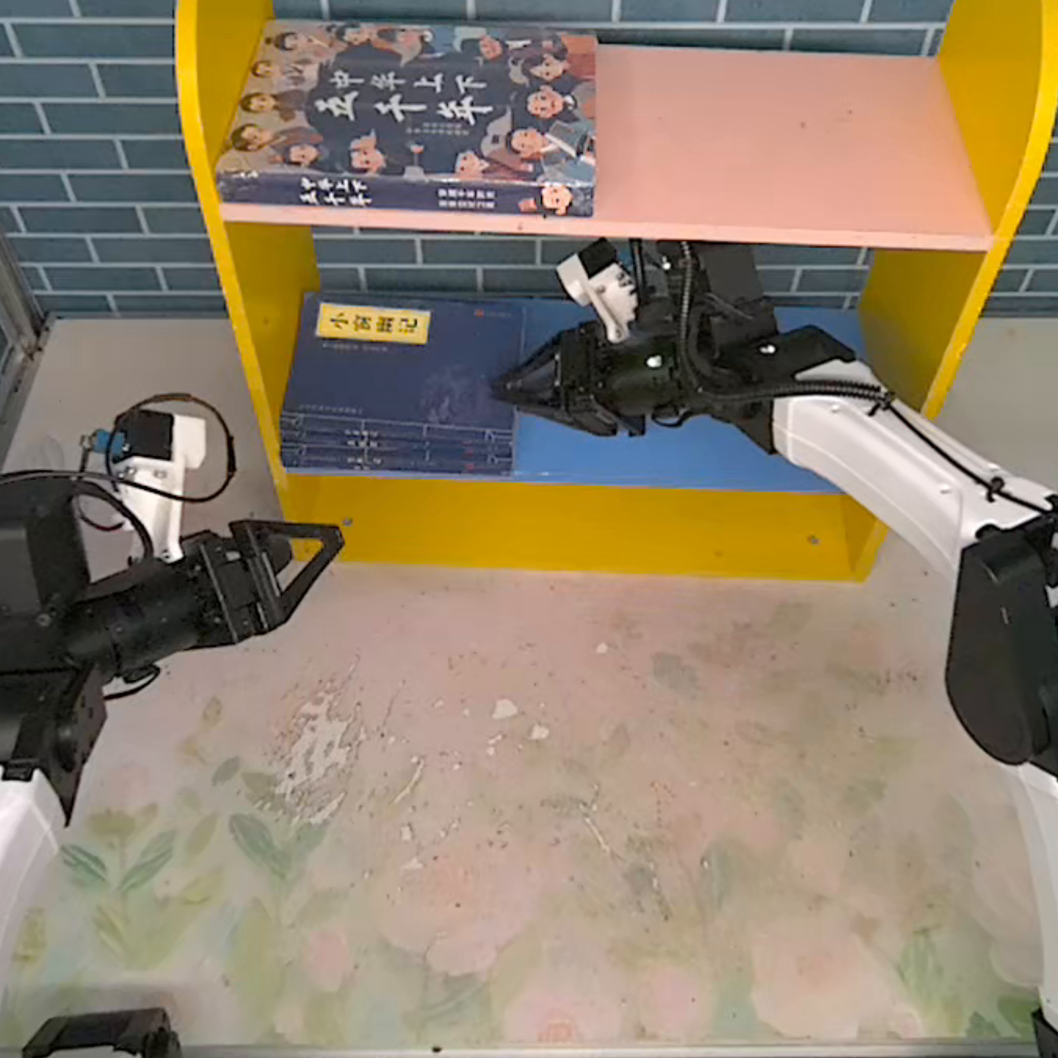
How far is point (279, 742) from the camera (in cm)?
94.0
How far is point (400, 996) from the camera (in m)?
0.81
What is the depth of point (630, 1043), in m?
0.80
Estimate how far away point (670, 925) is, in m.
0.84
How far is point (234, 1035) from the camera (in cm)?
80.0
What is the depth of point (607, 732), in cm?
94.3
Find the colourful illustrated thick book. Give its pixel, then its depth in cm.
(364, 116), 75.7 cm
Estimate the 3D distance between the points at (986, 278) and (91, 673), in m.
0.59
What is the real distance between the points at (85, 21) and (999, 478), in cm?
85.0
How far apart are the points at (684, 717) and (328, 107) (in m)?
0.56
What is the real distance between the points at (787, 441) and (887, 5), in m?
0.48
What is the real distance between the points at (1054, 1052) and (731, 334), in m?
0.48
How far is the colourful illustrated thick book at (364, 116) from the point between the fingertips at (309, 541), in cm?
28.1
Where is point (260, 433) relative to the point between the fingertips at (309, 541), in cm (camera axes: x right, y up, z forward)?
-6.8, 7.0, 15.3
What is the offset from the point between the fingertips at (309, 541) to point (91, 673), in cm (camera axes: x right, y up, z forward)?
-8.1, -5.1, -16.4
